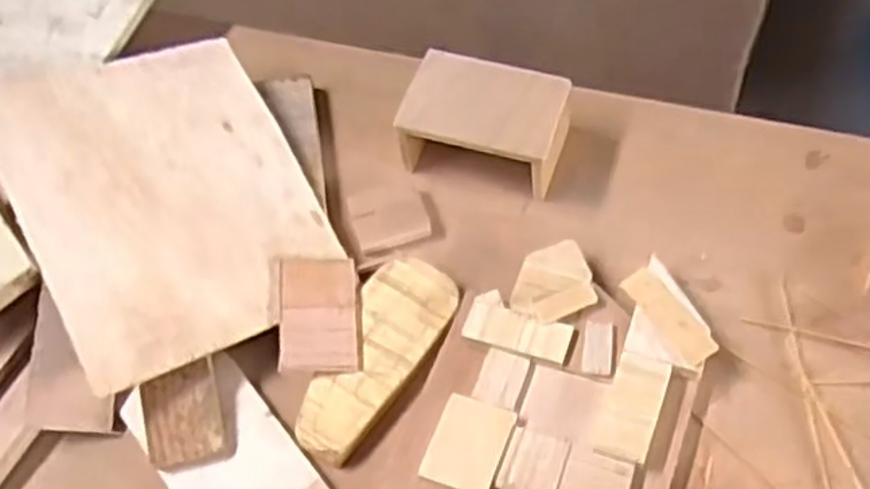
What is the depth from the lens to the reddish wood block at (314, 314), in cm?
65.5
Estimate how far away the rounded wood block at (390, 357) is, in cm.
65.9
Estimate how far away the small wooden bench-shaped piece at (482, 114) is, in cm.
73.6
